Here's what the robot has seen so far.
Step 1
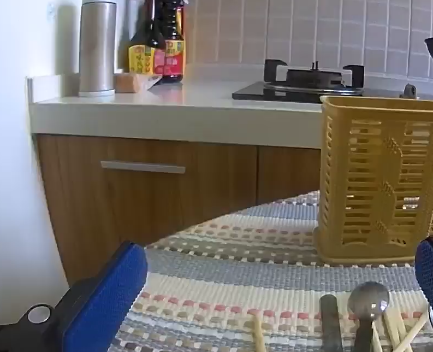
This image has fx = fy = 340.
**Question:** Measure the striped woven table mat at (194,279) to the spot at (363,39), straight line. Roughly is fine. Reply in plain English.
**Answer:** About 908 mm.

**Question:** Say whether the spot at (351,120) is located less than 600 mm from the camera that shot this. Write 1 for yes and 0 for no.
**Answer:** 1

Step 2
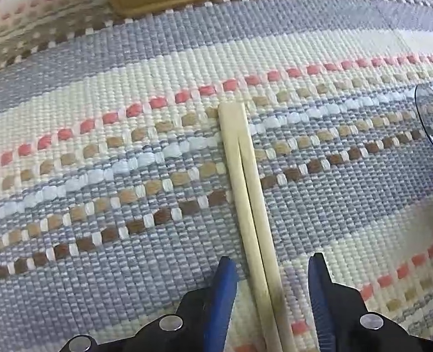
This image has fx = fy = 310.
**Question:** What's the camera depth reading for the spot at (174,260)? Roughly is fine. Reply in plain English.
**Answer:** I'd say 130 mm.

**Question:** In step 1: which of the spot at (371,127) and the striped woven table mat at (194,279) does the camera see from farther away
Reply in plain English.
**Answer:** The more distant is the striped woven table mat at (194,279).

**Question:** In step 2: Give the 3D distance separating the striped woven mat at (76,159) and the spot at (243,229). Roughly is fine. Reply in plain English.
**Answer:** I get 88 mm.

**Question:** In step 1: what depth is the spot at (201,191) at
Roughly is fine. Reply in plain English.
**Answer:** The spot at (201,191) sits about 503 mm away.

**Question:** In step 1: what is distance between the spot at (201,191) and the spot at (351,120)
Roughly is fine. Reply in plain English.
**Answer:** ~297 mm

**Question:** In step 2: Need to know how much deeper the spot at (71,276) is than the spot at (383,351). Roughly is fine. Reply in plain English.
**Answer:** About 69 mm further away.

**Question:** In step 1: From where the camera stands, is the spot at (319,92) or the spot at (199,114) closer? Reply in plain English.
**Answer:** The spot at (199,114) is nearer the lens.

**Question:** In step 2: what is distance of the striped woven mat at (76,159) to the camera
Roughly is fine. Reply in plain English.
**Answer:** 140 mm, roughly.

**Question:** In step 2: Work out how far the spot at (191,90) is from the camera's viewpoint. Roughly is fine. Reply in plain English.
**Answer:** It's roughly 156 mm from the lens.

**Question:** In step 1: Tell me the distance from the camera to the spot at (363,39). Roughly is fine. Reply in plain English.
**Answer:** Somewhere near 886 mm.

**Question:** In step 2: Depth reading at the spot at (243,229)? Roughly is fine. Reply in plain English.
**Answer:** I'd say 135 mm.

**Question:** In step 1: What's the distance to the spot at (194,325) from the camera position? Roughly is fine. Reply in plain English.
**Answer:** Roughly 235 mm.

